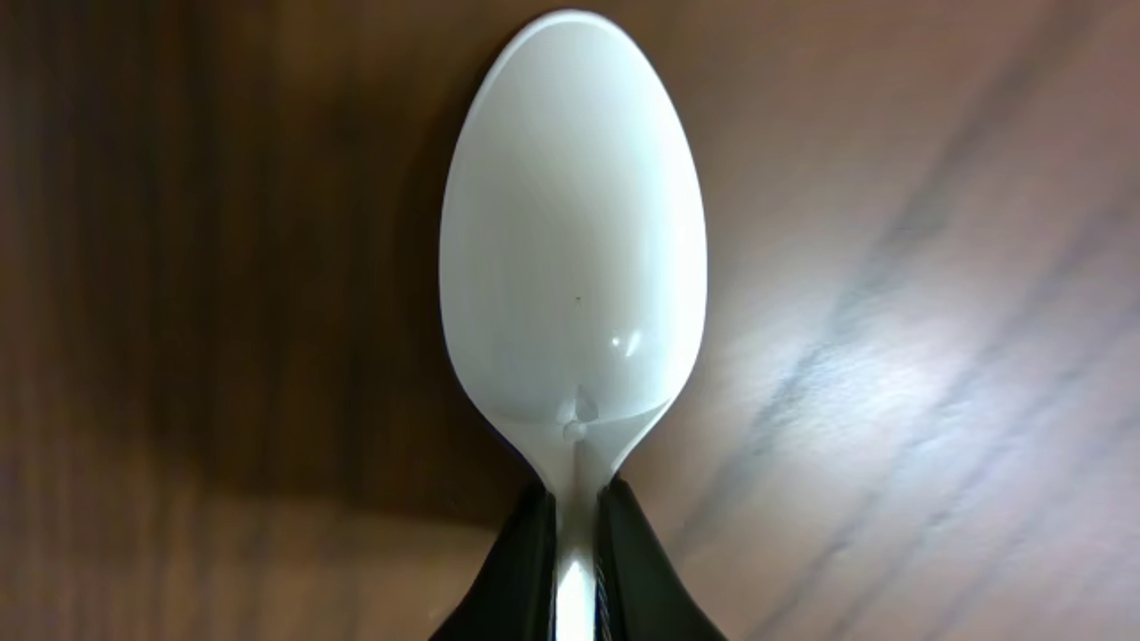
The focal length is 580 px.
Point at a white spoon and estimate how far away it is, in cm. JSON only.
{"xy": [572, 230], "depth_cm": 7.9}
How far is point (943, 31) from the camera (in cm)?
7.2
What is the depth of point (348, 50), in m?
0.075
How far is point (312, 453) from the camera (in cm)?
9.5
